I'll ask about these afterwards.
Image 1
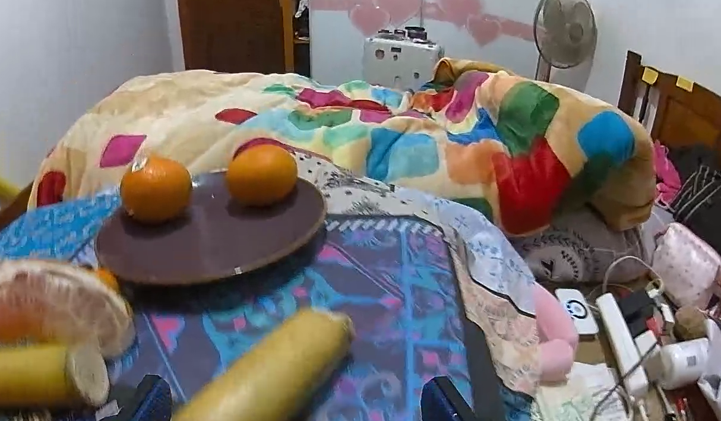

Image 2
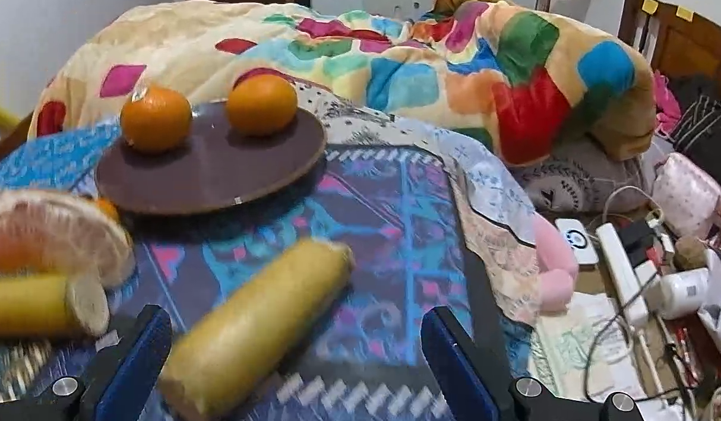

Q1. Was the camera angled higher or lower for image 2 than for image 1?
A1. lower

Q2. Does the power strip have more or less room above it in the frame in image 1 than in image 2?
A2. more

